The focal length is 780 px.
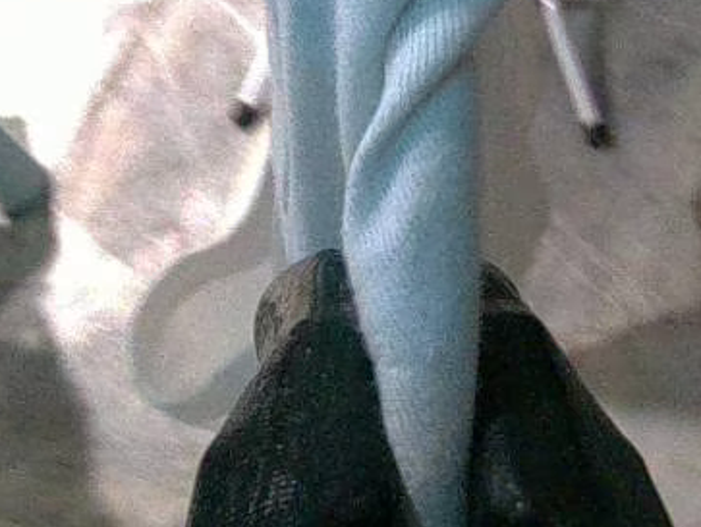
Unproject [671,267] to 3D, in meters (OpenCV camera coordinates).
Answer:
(0.367, 0.004, 0.906)

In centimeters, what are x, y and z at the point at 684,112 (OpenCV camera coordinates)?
(43.0, -19.4, 101.9)

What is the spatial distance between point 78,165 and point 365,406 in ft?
3.79

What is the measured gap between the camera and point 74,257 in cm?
103.9

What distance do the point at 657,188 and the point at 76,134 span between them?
32.28 inches

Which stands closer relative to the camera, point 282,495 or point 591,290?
point 282,495

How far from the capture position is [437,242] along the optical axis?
0.06 metres

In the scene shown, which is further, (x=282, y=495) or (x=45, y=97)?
(x=45, y=97)

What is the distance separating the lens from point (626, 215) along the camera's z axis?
0.95 meters

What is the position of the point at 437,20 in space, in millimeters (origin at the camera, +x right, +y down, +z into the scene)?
(7, -20, 66)

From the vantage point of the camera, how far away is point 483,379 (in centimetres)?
6.6

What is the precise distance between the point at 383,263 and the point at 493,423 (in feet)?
0.05

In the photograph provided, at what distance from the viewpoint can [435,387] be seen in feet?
0.20

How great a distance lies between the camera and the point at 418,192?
0.06 meters

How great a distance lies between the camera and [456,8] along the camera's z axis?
0.217 feet

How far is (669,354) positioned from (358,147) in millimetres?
866

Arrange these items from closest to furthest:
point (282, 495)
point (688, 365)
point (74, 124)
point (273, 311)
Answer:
1. point (282, 495)
2. point (273, 311)
3. point (688, 365)
4. point (74, 124)

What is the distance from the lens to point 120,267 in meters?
1.02

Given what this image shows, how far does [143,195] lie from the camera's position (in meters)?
1.08

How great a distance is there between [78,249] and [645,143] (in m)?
0.75

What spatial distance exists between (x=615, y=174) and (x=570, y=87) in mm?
126

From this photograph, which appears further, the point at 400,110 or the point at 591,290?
the point at 591,290

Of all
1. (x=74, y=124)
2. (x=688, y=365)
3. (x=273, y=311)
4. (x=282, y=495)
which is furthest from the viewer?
(x=74, y=124)
